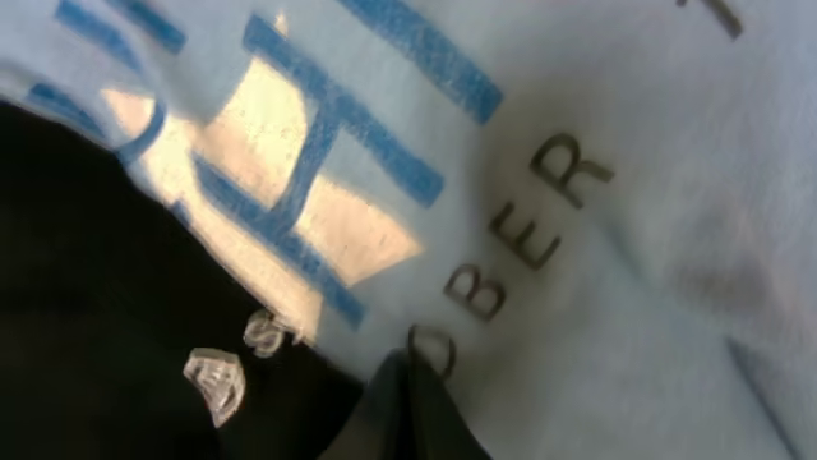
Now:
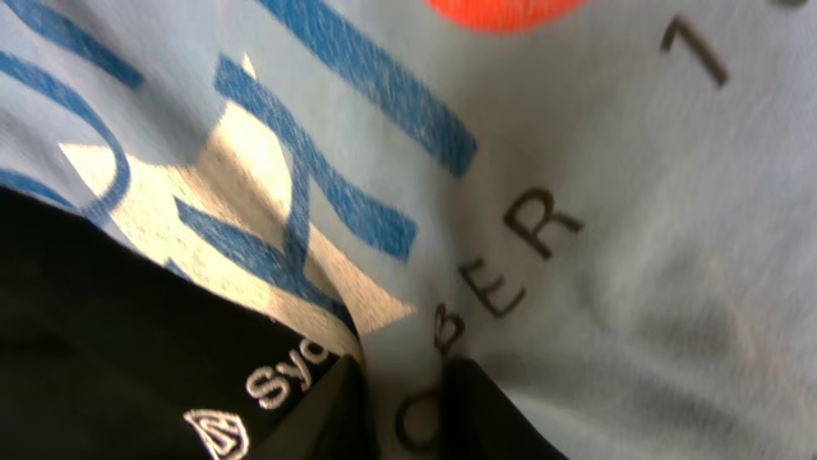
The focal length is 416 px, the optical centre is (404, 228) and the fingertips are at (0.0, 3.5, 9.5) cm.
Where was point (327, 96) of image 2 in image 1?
[369, 53]
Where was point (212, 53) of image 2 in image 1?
[245, 13]
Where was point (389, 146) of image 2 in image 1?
[422, 97]
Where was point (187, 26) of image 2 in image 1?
out of view
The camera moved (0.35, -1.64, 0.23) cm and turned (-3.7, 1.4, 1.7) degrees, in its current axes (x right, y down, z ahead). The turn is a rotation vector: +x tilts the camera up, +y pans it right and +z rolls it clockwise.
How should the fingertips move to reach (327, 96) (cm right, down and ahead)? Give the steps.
In image 1: (369, 53)
Lens distortion: small
Without the rotation = (369, 53) rotated by (3.7, -1.4, -1.7) degrees = (352, 21)
Shift in y = 21 - 96 = -75 px
Pixels from centre = 21 - 228 = -207 px
Depth = (focal length * move down - pixels from centre * move ahead) / shift = (416 * (-1.64) - (-207) * 0.23) / (-75) = (-682.24 - (-47.61)) / (-75) = -634.63 / (-75) = 8.5 cm
Right of the camera = (x - centre x) * depth / focal length = (327 - 404) * 8.5 / 416 = -1.6 cm
Down from the camera = (y - centre y) * depth / focal length = (96 - 228) * 8.5 / 416 = -2.7 cm
Offset = (right, down, depth) - fingertips = (-1.6, -2.7, 8.5) - (0.0, 3.5, 9.5) = (-1.6, -6.2, -1.0) cm
Between the fingers? no
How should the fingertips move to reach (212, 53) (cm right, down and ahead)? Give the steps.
In image 1: (245, 13)
Lens distortion: small
Without the rotation = (245, 13) rotated by (3.7, -1.4, -1.7) degrees = (220, -19)
Shift in y = -19 - 53 = -72 px
Pixels from centre = -19 - 228 = -247 px
Depth = (focal length * move down - pixels from centre * move ahead) / shift = (416 * (-1.64) - (-247) * 0.23) / (-72) = (-682.24 - (-56.81)) / (-72) = -625.43 / (-72) = 8.7 cm
Right of the camera = (x - centre x) * depth / focal length = (212 - 404) * 8.7 / 416 = -4.0 cm
Down from the camera = (y - centre y) * depth / focal length = (53 - 228) * 8.7 / 416 = -3.7 cm
Offset = (right, down, depth) - fingertips = (-4.0, -3.7, 8.7) - (0.0, 3.5, 9.5) = (-4.0, -7.2, -0.8) cm
Between the fingers? no
